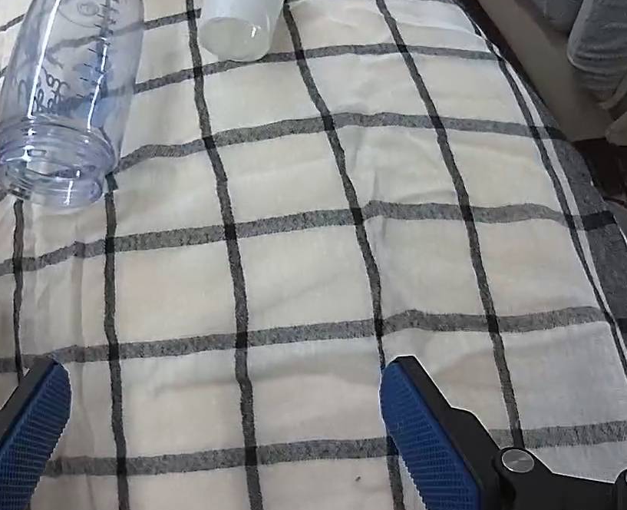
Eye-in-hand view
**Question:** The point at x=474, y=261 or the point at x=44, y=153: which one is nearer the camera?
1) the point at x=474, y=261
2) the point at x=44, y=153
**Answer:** 2)

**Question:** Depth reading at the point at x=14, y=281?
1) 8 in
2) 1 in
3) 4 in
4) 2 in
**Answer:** 1)

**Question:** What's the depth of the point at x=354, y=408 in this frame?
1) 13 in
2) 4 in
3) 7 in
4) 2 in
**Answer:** 3)

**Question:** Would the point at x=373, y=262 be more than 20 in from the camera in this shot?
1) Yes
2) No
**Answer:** 2)

